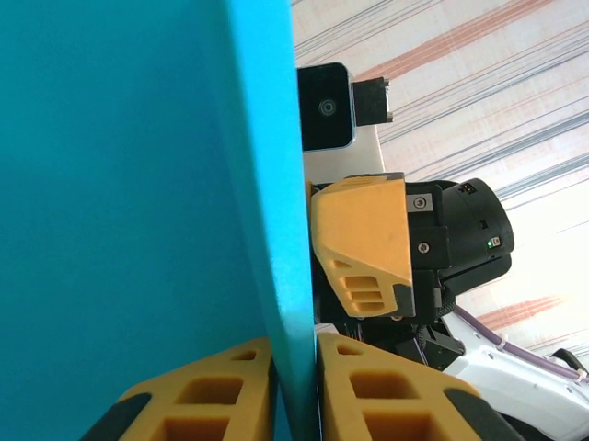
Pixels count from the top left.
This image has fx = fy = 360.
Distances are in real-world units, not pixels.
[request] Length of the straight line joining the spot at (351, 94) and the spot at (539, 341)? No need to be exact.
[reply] 0.72 m
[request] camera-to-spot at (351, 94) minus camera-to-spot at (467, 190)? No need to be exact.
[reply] -0.06 m
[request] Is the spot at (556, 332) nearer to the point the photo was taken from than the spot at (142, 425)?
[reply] no
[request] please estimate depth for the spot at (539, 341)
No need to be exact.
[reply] 0.67 m
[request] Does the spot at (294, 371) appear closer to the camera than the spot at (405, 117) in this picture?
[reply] yes
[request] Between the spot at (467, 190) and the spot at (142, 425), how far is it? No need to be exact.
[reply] 0.23 m
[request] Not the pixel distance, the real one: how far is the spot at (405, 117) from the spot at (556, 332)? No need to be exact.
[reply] 0.49 m
